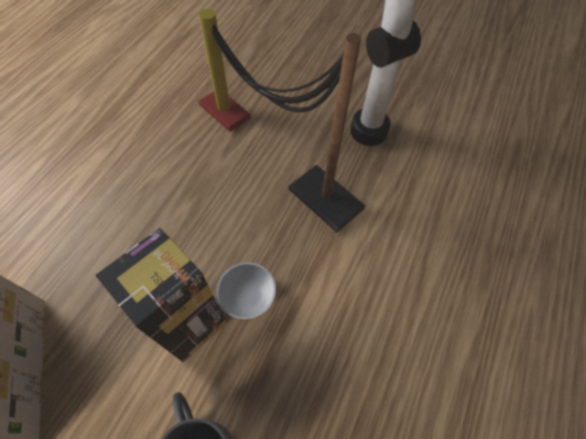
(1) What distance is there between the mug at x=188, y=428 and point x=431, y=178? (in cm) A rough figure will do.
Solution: 54 cm
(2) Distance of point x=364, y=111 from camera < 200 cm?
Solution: yes
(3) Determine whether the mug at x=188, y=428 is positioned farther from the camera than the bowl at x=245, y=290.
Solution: no
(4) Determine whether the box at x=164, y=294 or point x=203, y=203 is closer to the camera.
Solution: the box at x=164, y=294
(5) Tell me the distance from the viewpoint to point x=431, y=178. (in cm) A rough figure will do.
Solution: 69 cm
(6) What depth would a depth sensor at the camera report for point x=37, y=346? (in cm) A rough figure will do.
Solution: 53 cm
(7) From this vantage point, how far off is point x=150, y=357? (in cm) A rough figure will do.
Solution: 54 cm
